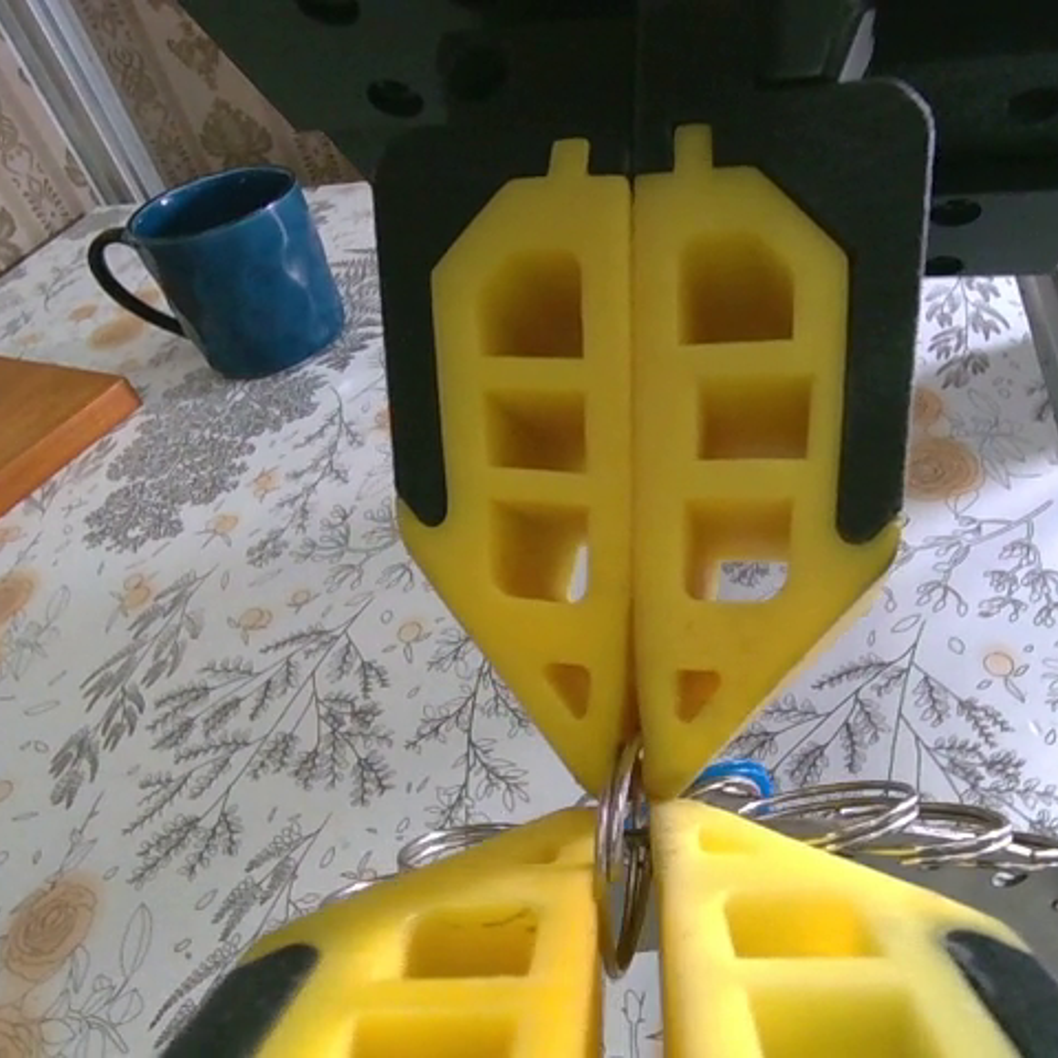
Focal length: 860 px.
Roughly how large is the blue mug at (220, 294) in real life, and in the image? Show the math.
Actual size ~ 11.2 cm
Edges: (180, 188), (252, 377)
Size in the image = sqrt((252 - 180)**2 + (377 - 188)**2) = 202 px
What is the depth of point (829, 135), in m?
0.073
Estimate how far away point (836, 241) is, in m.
0.075
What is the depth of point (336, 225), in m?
0.612
